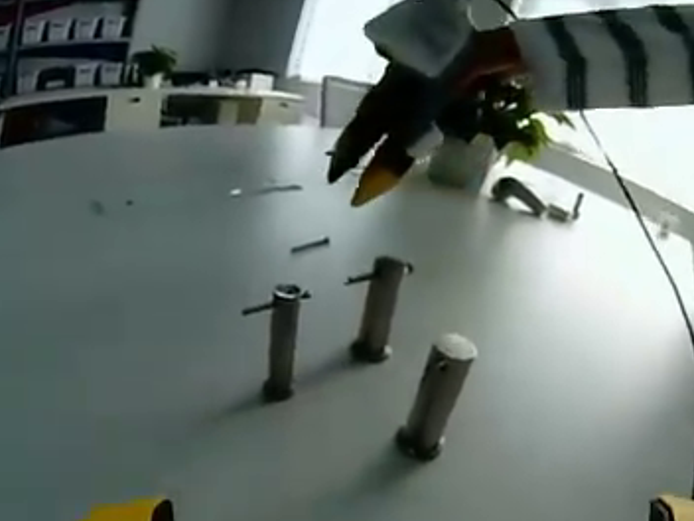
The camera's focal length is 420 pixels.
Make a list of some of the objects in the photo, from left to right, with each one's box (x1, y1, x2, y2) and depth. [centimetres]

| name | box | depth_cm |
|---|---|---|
| white cabinet | [106, 87, 164, 132] | 199.9 |
| green potted plant | [132, 45, 177, 89] | 222.7 |
| white cabinet | [256, 99, 304, 126] | 281.0 |
| metal cylindrical pin | [262, 284, 308, 401] | 19.0 |
| gray mesh chair | [319, 75, 373, 128] | 153.2 |
| metal cylindrical pin | [351, 257, 412, 363] | 26.5 |
| metal cylindrical pin | [396, 334, 477, 460] | 17.9 |
| green potted plant | [428, 77, 570, 191] | 73.3 |

